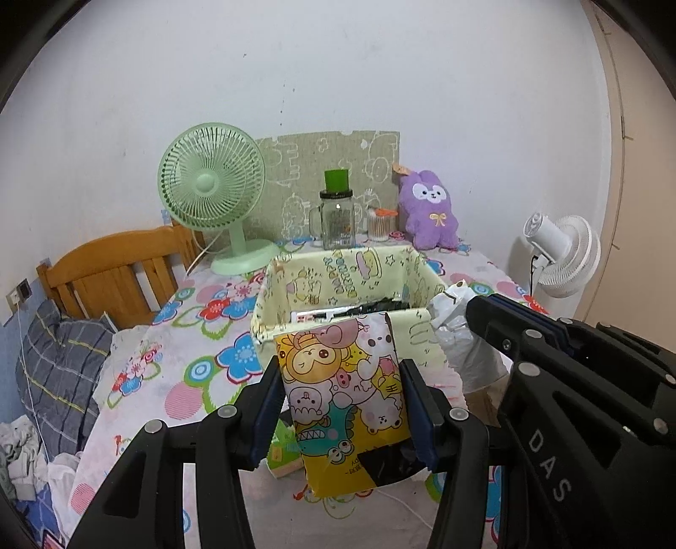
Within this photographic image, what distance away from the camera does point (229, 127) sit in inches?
13.95

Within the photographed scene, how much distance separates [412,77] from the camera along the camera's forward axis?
48.3 centimetres

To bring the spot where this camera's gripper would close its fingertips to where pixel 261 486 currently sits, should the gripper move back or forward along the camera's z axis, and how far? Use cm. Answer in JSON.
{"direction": "forward", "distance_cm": 4.6}

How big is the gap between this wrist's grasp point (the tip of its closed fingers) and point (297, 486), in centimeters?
14.3

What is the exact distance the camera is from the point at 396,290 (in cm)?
37.7

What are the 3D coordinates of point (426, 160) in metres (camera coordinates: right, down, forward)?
(0.236, -0.368, 0.615)

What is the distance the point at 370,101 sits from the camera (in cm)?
52.1

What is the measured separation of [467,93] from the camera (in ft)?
1.65

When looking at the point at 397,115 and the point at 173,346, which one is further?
the point at 397,115

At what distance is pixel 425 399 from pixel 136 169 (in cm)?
85.3

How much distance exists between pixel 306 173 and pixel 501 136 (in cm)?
60.9

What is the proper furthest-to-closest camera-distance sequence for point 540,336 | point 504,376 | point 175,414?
1. point 175,414
2. point 504,376
3. point 540,336

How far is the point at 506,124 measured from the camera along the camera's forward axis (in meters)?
0.55

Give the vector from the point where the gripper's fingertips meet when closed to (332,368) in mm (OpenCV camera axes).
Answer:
(-3, -6, -32)

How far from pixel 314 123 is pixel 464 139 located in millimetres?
421

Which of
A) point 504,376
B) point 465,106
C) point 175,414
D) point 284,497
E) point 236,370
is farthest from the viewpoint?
point 465,106

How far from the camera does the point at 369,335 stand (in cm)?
10.6

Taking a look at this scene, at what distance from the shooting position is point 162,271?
2.153 feet

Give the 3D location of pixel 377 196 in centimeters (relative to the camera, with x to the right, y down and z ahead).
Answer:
(10.0, -26.7, 65.9)

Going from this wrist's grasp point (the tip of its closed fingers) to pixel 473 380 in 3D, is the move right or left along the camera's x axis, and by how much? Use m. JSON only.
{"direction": "right", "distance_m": 0.070}

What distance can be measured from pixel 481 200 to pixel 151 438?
867mm

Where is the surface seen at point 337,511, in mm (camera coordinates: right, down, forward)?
(-2, 175, 157)

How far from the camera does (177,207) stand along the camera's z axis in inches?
15.91

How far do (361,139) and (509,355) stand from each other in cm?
64.5

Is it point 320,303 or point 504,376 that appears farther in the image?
point 320,303

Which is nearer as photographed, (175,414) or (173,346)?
(175,414)

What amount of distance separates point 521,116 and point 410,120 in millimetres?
417
